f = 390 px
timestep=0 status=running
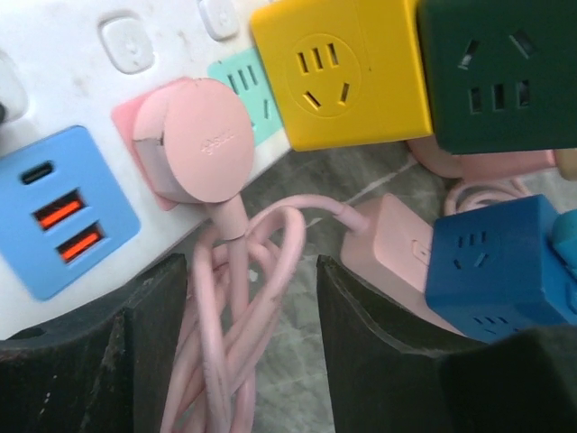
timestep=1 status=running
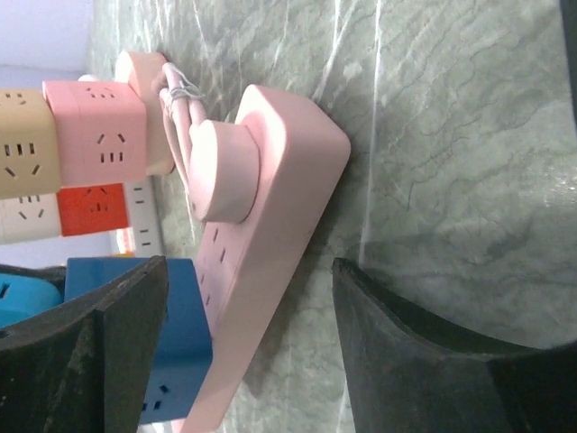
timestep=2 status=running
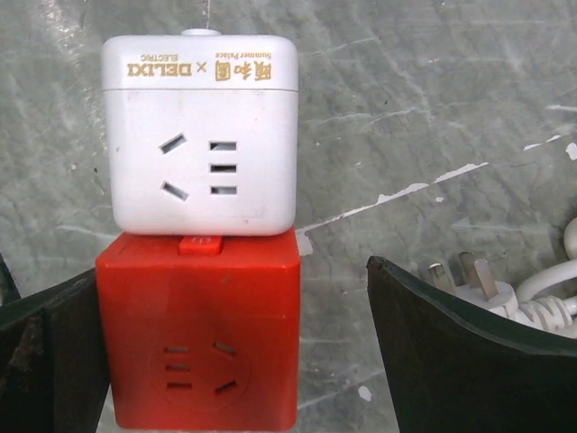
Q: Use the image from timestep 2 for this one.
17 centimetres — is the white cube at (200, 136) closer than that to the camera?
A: Yes.
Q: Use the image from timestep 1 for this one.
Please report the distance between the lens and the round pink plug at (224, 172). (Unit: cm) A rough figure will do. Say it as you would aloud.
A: Thirteen centimetres.
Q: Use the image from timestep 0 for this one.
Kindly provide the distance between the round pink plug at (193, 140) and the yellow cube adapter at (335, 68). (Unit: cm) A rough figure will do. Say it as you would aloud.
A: Six centimetres.
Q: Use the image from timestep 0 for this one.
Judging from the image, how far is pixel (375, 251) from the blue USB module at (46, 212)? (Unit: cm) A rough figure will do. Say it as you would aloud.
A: Sixteen centimetres.
